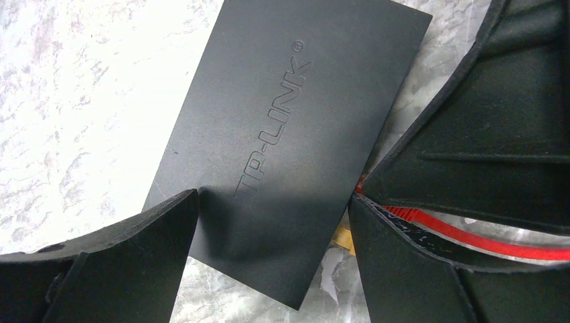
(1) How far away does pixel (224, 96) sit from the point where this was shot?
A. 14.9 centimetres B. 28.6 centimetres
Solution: A
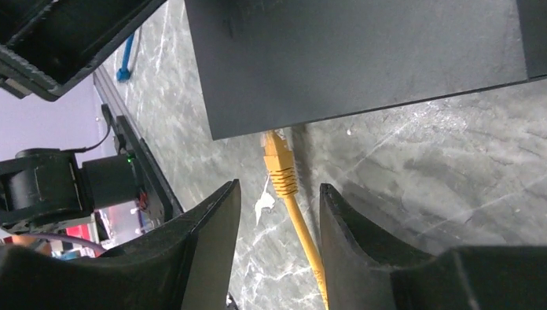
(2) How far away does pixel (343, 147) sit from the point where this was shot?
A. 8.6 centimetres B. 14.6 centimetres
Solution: B
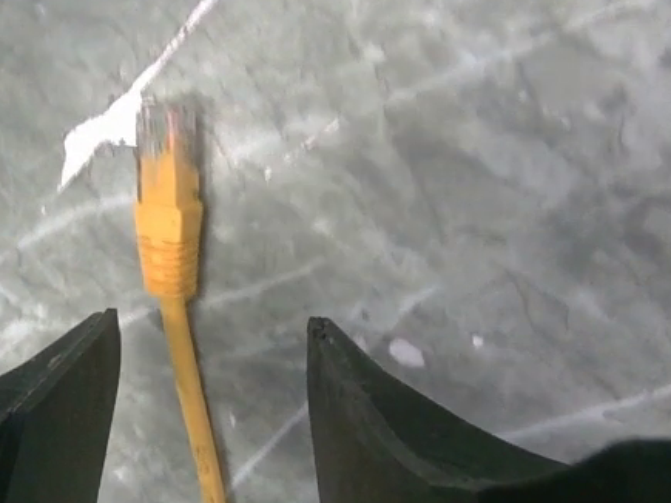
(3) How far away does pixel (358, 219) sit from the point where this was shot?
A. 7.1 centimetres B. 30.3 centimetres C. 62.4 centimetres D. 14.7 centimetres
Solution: D
